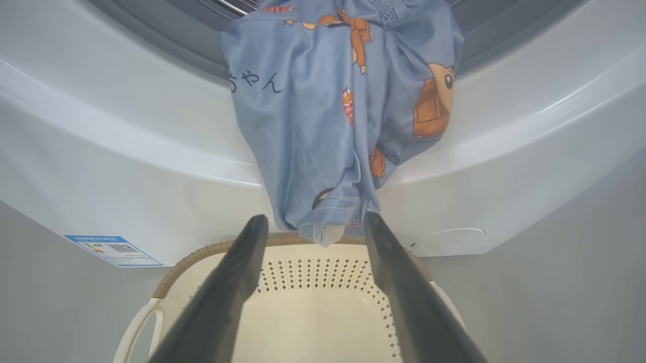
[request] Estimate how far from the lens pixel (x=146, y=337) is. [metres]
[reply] around 0.234 metres
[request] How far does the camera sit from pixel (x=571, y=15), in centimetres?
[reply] around 13.4 centimetres
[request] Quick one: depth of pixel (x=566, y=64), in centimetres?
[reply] around 15.6 centimetres
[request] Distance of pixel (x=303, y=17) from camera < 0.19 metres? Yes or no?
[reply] yes
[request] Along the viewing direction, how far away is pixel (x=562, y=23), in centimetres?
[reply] around 13.8 centimetres
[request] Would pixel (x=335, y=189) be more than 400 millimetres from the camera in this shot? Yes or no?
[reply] no
